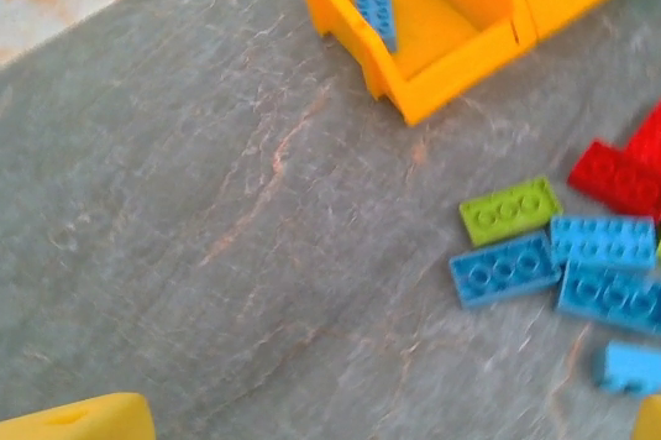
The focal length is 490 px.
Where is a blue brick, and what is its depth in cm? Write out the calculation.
Location: (513, 267)
Edges: (456, 285), (550, 257)
Apparent size = sqrt((550 - 456)^2 + (285 - 257)^2) = 98 px
True size ≈ 6.3 cm
Depth = focal length * true size / apparent size = 490 * 6.3 / 98 = 31.5 cm
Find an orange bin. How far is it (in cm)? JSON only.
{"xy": [475, 1], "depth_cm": 39.3}
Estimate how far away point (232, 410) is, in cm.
32.0
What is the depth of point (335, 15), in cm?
38.0
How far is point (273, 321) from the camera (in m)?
0.340
